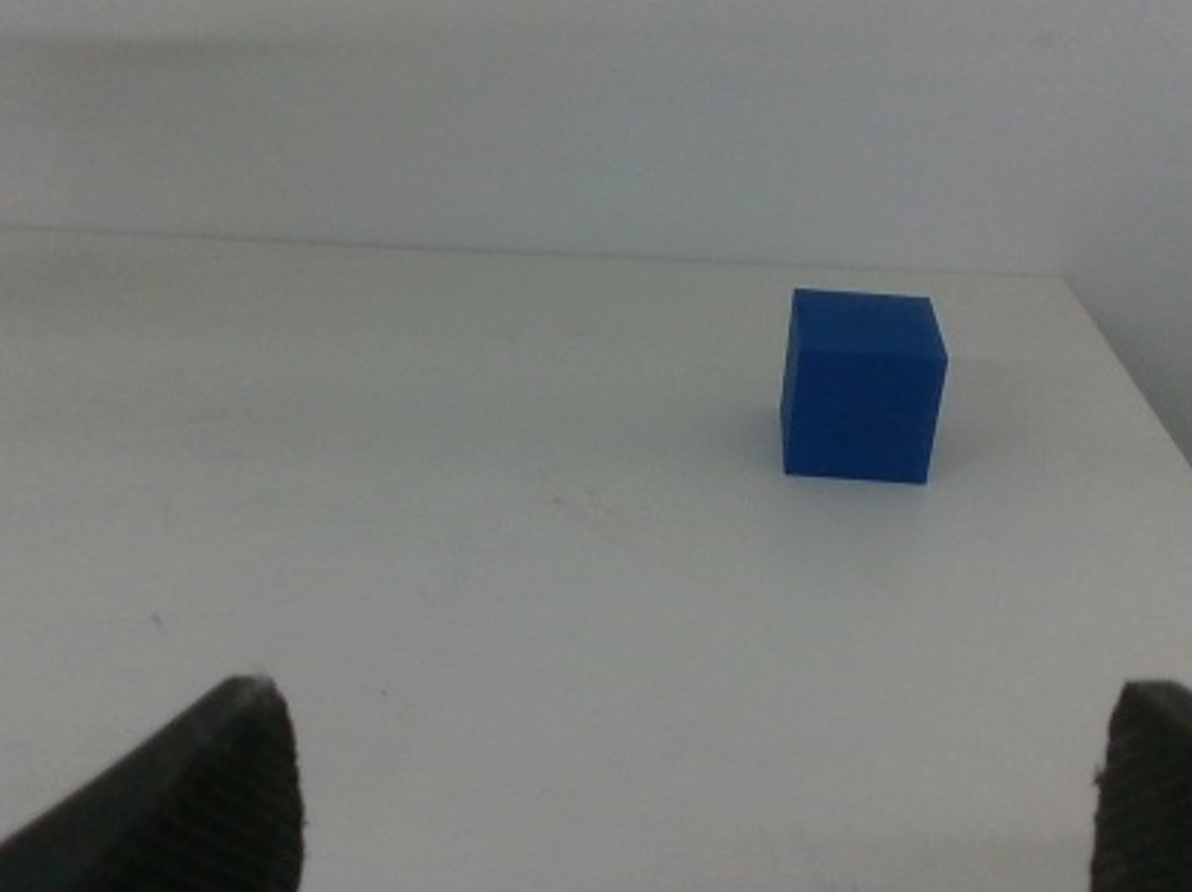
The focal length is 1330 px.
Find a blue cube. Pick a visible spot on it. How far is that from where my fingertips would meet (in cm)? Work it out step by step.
Where the fingertips would meet: pixel (698, 778), depth ≈ 11.9 cm
Blue cube: pixel (863, 387), depth ≈ 45.0 cm
Ahead = object depth - fingertip depth = 45.0 - 11.9 = 33.1 cm
Right of the fingertips ≈ 7.6 cm
Down from the fingertips ≈ -4.3 cm
Distance = √(ahead² + right² + down²) = √(33.1² + 7.6² + (-4.3)²) = 34.2 cm
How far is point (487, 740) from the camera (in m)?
0.35
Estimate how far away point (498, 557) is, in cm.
42.0
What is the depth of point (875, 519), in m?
0.45
